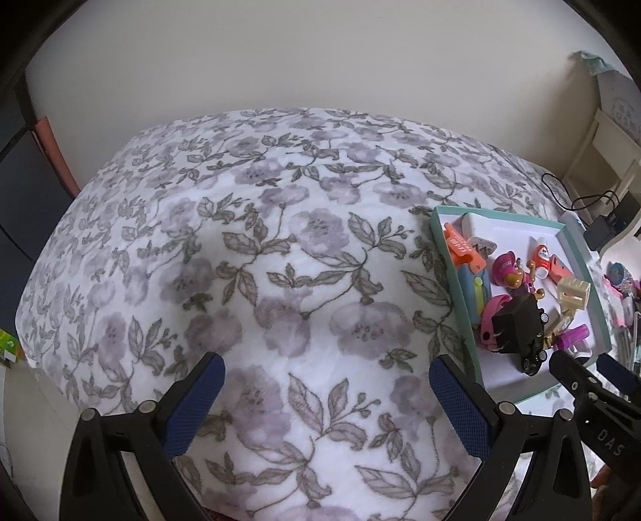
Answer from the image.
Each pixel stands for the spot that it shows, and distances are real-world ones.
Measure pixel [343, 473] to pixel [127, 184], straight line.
Roughly 59.2cm.
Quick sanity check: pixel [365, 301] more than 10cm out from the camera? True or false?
true
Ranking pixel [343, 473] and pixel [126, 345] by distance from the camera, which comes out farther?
That would be pixel [126, 345].
